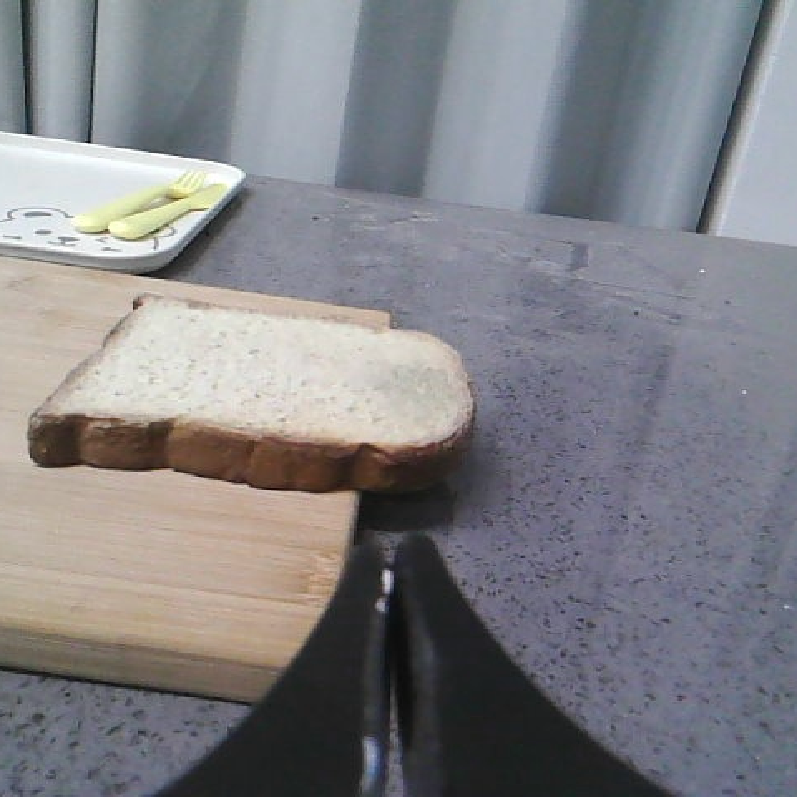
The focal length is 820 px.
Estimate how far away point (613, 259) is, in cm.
61.0
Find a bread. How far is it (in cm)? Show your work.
Pixel: (281, 402)
Edge pixels: (67, 377), (471, 417)
Size in pixels = sqrt((471 - 67)^2 + (417 - 377)^2) = 406 px
True size ≈ 13.6 cm
Distance = focal length * true size / size in pixels = 820 * 13.6 / 406 = 27.5 cm
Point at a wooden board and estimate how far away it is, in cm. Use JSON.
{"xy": [163, 580], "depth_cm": 21.4}
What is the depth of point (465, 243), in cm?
60.6
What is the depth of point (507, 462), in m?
0.322
